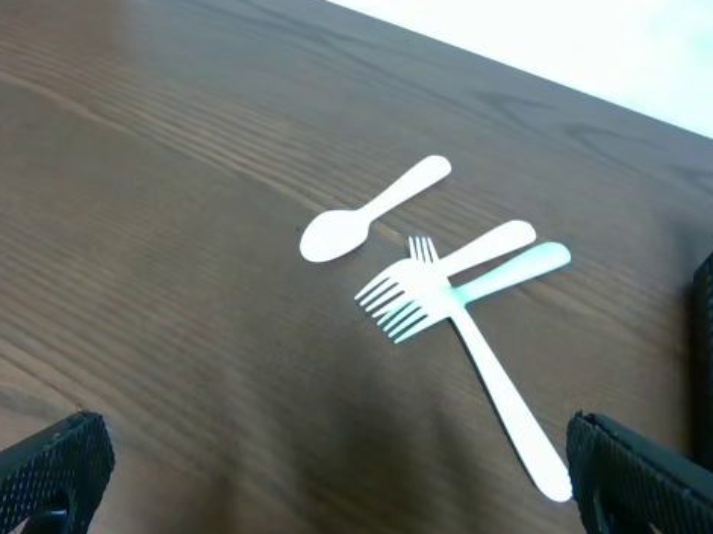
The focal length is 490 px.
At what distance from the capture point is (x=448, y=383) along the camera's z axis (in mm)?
261

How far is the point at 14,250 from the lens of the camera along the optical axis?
0.25m

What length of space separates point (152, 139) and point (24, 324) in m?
0.16

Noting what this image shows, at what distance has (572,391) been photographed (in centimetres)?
27.6

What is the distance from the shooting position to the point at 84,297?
0.806ft

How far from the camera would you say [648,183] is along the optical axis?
17.44 inches

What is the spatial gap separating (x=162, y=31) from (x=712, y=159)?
54.7 centimetres

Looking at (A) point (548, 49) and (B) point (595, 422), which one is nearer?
(B) point (595, 422)

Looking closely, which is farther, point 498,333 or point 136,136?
point 136,136

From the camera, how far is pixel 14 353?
0.22 meters

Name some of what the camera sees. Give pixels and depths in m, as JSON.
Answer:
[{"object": "spoon", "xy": [373, 211], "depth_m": 0.336}]

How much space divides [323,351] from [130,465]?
0.10 meters

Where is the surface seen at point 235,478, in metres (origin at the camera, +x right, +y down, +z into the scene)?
(-0.052, 0.090, 0.206)

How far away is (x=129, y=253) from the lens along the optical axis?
0.886 ft

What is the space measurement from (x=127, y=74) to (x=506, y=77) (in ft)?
1.23

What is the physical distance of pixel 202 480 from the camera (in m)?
0.20

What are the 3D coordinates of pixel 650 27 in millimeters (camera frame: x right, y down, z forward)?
(292, -239, 500)

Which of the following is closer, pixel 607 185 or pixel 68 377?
pixel 68 377
